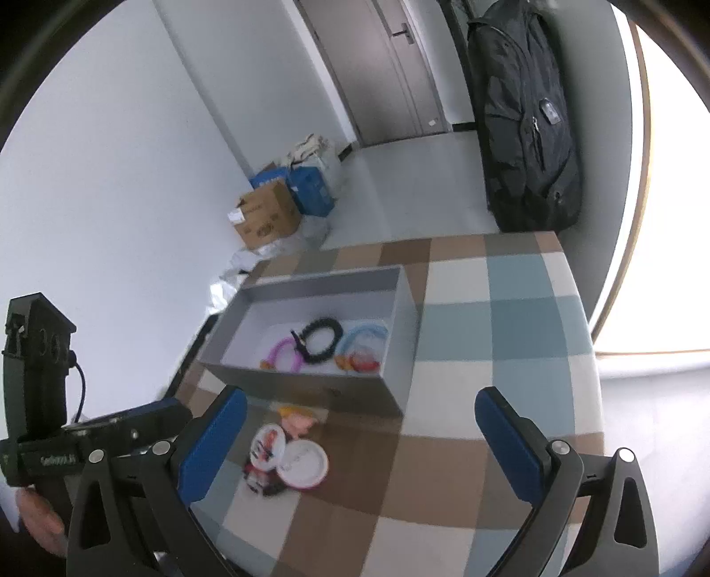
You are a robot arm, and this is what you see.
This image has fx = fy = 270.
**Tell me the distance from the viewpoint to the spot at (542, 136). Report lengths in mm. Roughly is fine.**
Somewhere near 269 millimetres.

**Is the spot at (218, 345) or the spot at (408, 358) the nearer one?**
The spot at (408, 358) is closer to the camera.

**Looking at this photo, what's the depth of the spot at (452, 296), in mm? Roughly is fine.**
Around 252 millimetres.

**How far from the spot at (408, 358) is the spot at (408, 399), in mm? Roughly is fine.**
Roughly 32 millimetres.

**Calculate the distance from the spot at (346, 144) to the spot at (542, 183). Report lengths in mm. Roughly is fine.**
Just about 2384 millimetres.

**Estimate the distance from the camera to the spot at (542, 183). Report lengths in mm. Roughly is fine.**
About 324 millimetres.

